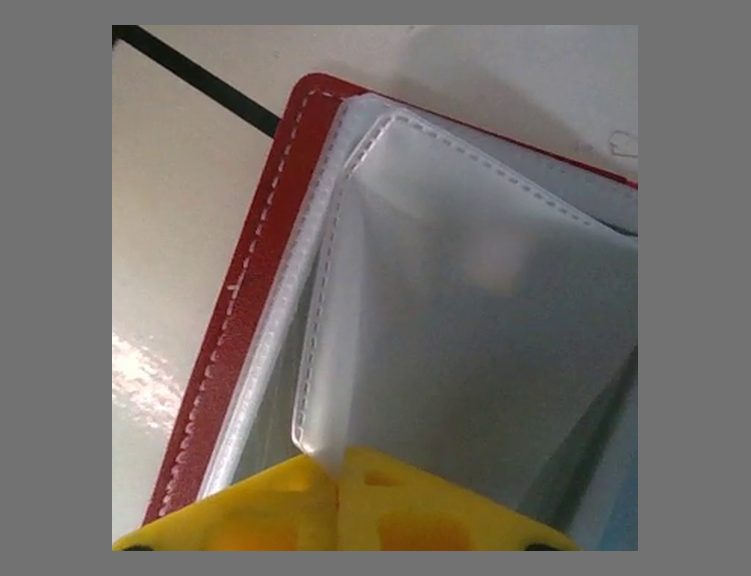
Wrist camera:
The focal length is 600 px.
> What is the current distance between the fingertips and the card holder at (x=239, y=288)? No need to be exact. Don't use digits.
four centimetres
